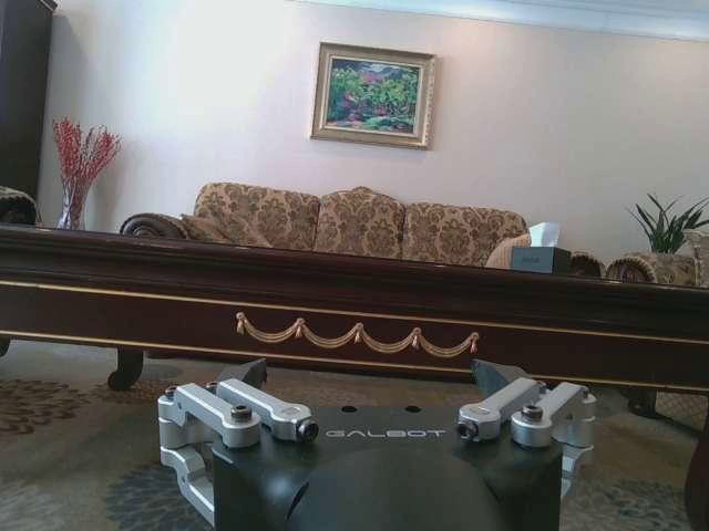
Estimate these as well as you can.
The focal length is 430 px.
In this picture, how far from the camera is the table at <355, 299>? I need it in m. The table at <355, 299> sits about 0.800 m away.
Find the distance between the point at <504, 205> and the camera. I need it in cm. Approximately 293.0 cm.
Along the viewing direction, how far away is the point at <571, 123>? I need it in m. Maybe 2.945 m.
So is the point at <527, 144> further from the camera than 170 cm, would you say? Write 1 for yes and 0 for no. 1
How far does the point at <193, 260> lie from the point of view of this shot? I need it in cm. The point at <193, 260> sits about 77.5 cm away.
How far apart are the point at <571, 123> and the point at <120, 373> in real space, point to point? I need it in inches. Looks like 120.0 in.
